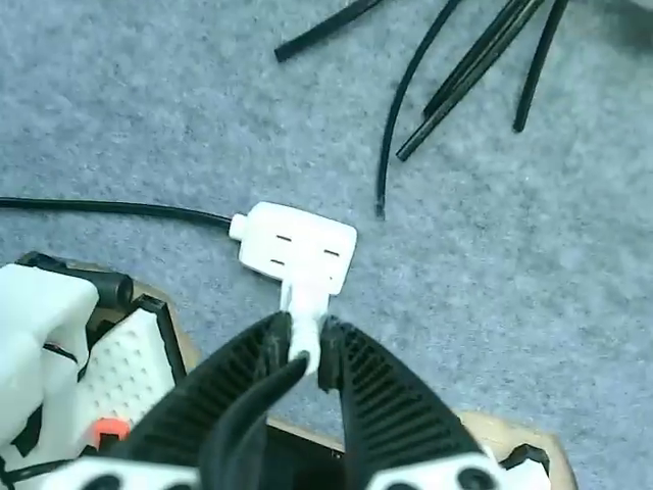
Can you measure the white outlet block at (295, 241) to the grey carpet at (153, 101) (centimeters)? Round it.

Straight line: 9 cm.

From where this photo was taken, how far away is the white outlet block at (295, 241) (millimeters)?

I'd estimate 205 mm.

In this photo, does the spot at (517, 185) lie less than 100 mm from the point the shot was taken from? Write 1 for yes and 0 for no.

0

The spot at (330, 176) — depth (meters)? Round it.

Maybe 0.21 m.

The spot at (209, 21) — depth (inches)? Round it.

Estimated at 7 in.

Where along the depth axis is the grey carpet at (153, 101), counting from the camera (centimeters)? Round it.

20 cm or so.

